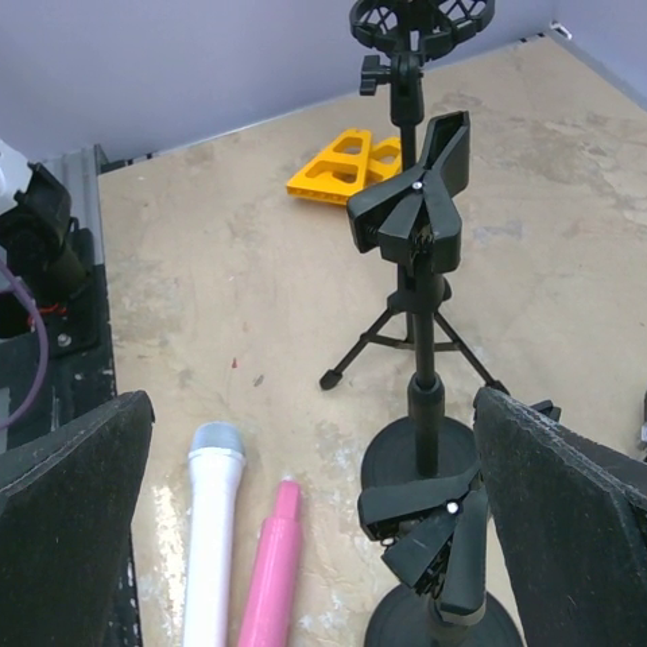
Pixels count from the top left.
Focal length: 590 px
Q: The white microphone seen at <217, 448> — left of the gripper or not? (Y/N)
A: Y
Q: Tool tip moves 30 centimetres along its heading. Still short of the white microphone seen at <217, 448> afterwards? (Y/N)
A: N
